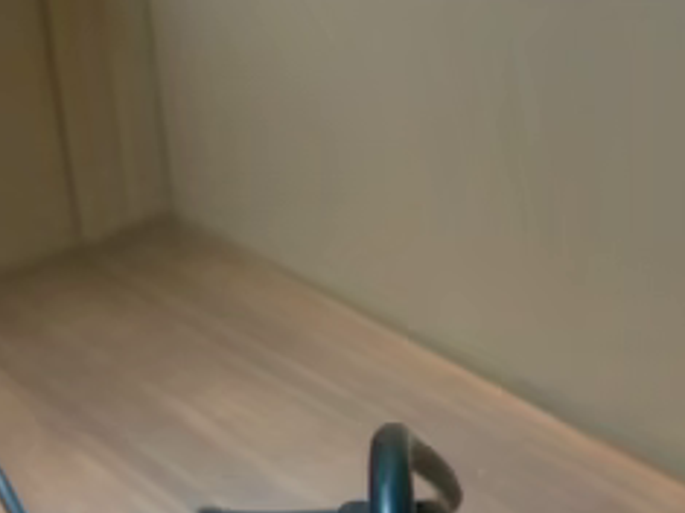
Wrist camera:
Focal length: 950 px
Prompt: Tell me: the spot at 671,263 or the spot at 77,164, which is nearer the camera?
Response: The spot at 671,263

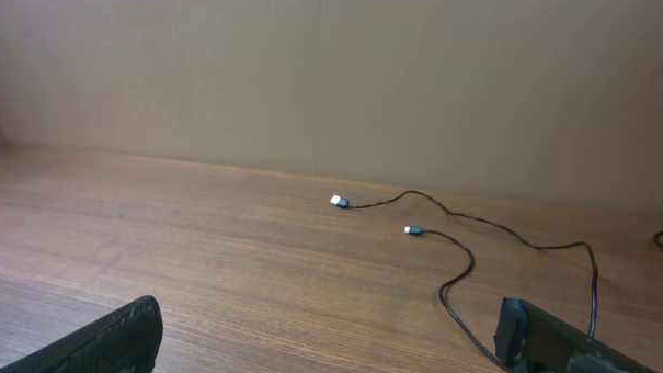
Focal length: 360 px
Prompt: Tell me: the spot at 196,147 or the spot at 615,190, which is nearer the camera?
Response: The spot at 615,190

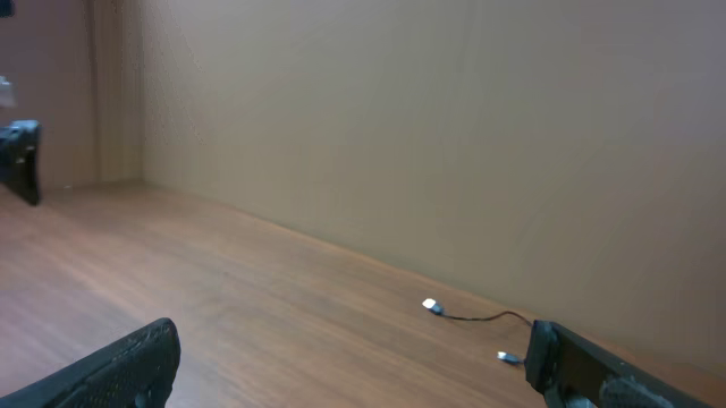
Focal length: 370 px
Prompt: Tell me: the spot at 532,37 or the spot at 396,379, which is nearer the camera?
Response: The spot at 396,379

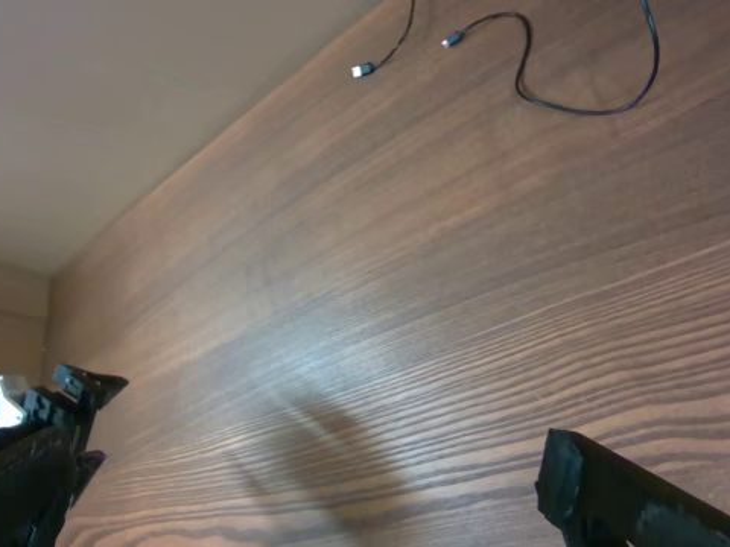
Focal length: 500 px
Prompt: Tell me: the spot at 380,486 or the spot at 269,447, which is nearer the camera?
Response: The spot at 380,486

